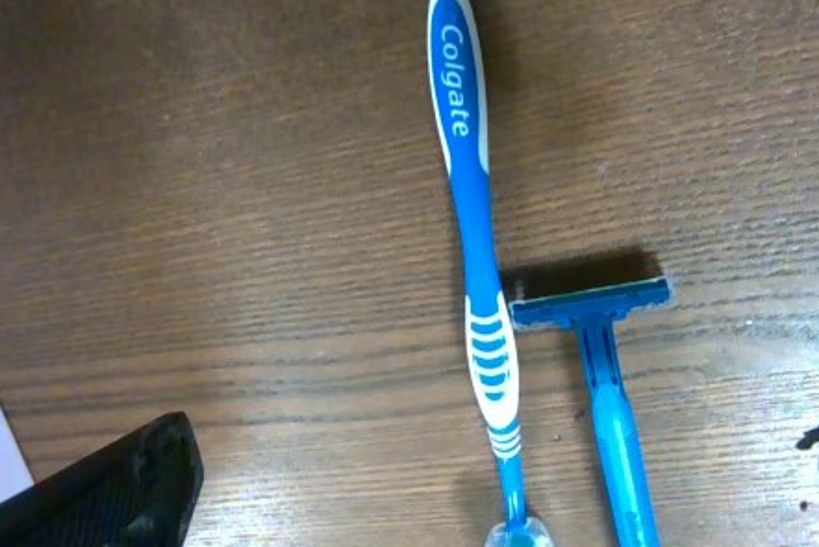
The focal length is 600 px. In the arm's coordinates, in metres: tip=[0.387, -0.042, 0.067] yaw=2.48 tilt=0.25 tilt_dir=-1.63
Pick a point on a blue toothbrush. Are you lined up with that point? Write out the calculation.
Blue toothbrush: pixel (460, 152)
Spot straight below the gripper: (522, 305)
Error right in the image ≈ -0.016 m
Error up in the image ≈ 0.040 m
Image right, in the arm's axes = (cos(yaw), sin(yaw)) = (cos(2.48), sin(2.48)) = (-0.789, 0.614)
Image up, in the arm's axes = (-sin(yaw), cos(yaw)) = (-0.614, -0.789)
Move = error right × image right + error up × image up = -0.016 × (-0.789, 0.614) + 0.040 × (-0.614, -0.789) = (-0.012, -0.041) m
New position = tip + move = (0.387, -0.042) + (-0.012, -0.041) = (0.375, -0.083) m
Length of the move = √((-0.012)² + (-0.041)²) = 0.043 m
Lined up (within 0.02 m)? 0.043 ≥ 0.02, so no
